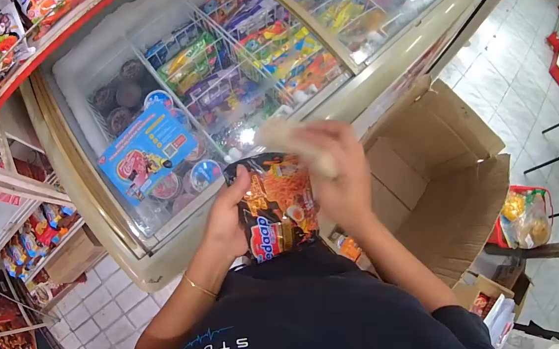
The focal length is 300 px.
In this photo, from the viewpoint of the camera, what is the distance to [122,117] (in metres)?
0.74

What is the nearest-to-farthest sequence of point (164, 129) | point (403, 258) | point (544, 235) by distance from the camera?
point (403, 258), point (164, 129), point (544, 235)

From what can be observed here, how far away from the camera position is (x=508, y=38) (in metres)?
1.60

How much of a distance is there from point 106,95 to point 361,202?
0.78m

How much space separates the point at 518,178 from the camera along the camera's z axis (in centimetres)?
147.8

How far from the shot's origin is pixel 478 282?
3.095 feet

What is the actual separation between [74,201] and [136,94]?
14.75 inches

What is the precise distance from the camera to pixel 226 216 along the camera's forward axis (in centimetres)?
34.6

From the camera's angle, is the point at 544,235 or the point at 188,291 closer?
the point at 188,291

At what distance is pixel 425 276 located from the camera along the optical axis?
0.34 meters

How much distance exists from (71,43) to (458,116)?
3.172 ft

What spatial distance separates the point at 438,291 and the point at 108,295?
1.55 meters

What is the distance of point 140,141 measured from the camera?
51.4 centimetres

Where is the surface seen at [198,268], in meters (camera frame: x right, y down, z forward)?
(-0.096, 0.115, 0.345)

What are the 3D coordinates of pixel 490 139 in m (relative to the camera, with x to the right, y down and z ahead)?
(0.471, -0.069, 0.551)

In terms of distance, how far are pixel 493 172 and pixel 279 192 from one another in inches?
20.87

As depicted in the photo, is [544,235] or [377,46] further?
[544,235]

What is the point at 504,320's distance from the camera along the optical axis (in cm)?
83.8

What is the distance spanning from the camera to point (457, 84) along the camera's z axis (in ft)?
5.04

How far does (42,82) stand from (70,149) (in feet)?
0.67

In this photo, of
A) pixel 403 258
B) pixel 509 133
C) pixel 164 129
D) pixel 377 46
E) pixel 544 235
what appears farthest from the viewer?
pixel 509 133

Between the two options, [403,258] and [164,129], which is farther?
[164,129]

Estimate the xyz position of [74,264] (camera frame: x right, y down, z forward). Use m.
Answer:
(-0.905, 0.421, 1.085)
